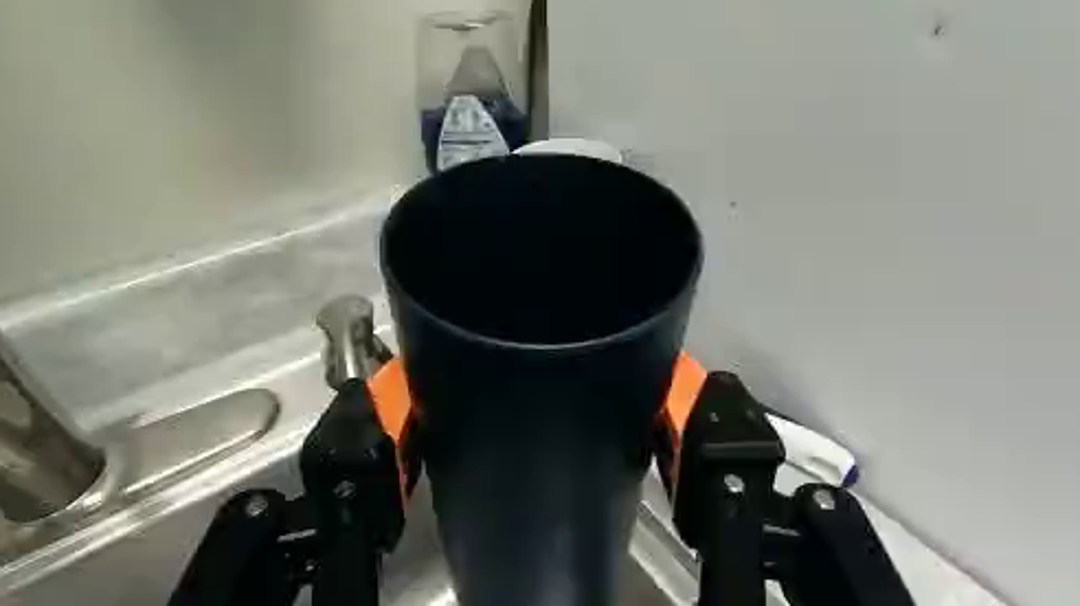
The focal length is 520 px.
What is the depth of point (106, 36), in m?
0.326
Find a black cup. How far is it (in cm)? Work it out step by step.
Pixel: (541, 275)
Endpoints: (520, 157), (614, 590)
Span in the image = sqrt((614 - 520)^2 + (590 - 157)^2) = 443 px
Actual span ≈ 13.2 cm
Distance from the camera = focal length * actual span / span in the image = 520 * 13.2 / 443 = 15.5 cm
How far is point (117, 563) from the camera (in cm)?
31.6
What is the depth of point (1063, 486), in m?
0.230
